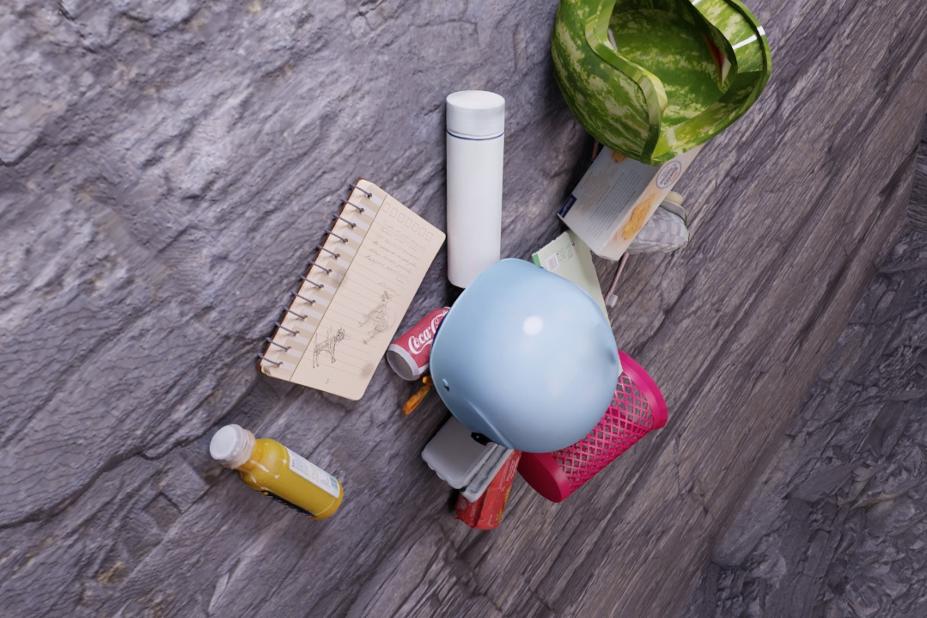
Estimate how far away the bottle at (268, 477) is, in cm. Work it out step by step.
Opposite edges: (212, 438), (341, 503)
Real size parallel to the image plane ≈ 15.5 cm
Size in the image = sqrt((341 - 212)^2 + (503 - 438)^2) = 144 px
Focal length ≈ 790 px
Distance from the camera = focal length * real size / size in the image = 790 * 15.5 / 144 = 85.0 cm
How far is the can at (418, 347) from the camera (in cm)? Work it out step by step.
Opposite edges: (435, 309), (409, 381)
Real size parallel to the image plane ≈ 9.4 cm
Size in the image = sqrt((435 - 409)^2 + (381 - 309)^2) = 77 px
Distance from the camera = focal length * real size / size in the image = 790 * 9.4 / 77 = 96.4 cm
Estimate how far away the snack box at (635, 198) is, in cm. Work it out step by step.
Opposite edges: (699, 146), (615, 260)
Real size parallel to the image plane ≈ 20.0 cm
Size in the image = sqrt((699 - 615)^2 + (260 - 146)^2) = 142 px
Distance from the camera = focal length * real size / size in the image = 790 * 20.0 / 142 = 111.3 cm
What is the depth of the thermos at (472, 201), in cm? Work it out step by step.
Opposite edges: (469, 89), (469, 284)
Real size parallel to the image plane ≈ 22.8 cm
Size in the image = 284 - 89 = 195 px
Distance from the camera = focal length * real size / size in the image = 790 * 22.8 / 195 = 92.4 cm
